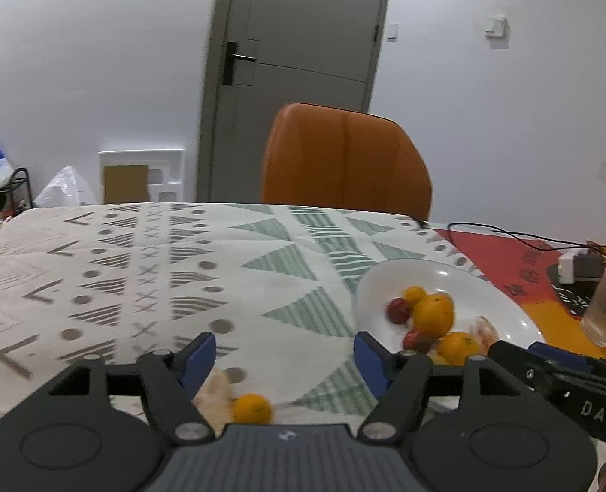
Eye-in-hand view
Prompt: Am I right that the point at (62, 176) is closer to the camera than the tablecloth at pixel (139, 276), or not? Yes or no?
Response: No.

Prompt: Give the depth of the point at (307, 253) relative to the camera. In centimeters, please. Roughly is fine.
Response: I'd estimate 38cm.

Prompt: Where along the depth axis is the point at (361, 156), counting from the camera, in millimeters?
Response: Maybe 795mm.

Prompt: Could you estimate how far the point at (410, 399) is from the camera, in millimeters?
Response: It's 71mm away.

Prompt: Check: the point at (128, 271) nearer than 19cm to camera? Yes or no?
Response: No.

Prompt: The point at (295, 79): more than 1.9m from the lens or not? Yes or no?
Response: No.

